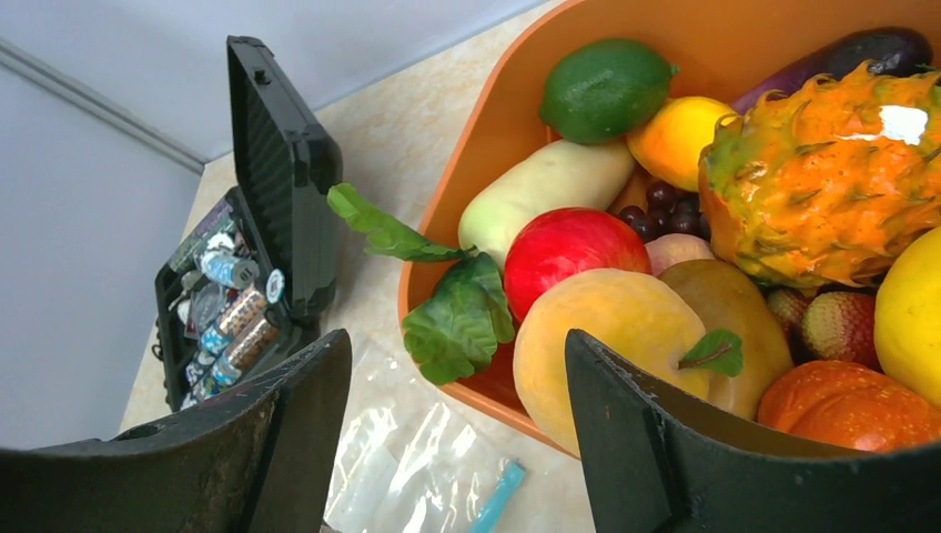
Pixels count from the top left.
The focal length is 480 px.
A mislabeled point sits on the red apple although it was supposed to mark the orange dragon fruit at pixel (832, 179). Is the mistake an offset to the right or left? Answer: left
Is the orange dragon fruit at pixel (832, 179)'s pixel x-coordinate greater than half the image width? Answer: yes
